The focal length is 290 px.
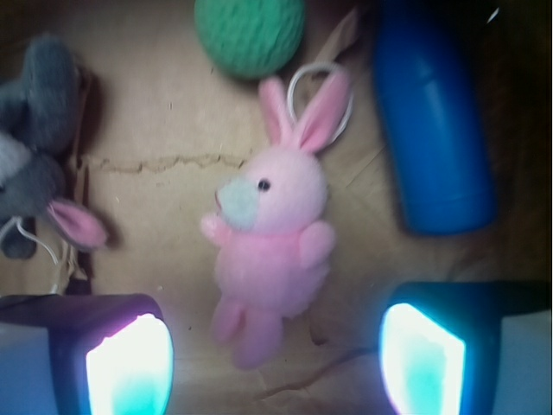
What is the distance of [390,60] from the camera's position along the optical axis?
0.10 m

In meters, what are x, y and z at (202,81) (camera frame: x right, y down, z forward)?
(-0.027, -0.058, 0.127)

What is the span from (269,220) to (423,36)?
0.08 metres

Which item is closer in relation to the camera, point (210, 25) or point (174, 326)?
point (210, 25)

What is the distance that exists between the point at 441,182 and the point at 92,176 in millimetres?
145

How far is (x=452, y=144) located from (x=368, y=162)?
0.114 ft

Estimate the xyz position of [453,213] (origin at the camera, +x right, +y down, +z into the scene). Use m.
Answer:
(0.066, 0.001, 0.096)

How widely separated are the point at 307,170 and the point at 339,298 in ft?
0.21

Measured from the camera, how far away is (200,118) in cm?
12.8

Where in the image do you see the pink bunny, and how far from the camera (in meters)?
(272, 241), 0.099 meters

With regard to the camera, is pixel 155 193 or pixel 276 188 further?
pixel 155 193

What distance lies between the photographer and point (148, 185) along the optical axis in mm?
130

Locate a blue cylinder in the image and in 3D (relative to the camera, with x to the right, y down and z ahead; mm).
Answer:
(433, 122), at (59, -31, 96)

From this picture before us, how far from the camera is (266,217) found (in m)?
0.10

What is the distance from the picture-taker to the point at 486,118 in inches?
4.27

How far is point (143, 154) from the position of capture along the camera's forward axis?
0.13 metres

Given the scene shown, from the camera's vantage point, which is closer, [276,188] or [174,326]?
[276,188]

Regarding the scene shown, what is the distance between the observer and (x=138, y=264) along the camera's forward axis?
131 mm

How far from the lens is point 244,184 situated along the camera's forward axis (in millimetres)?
95
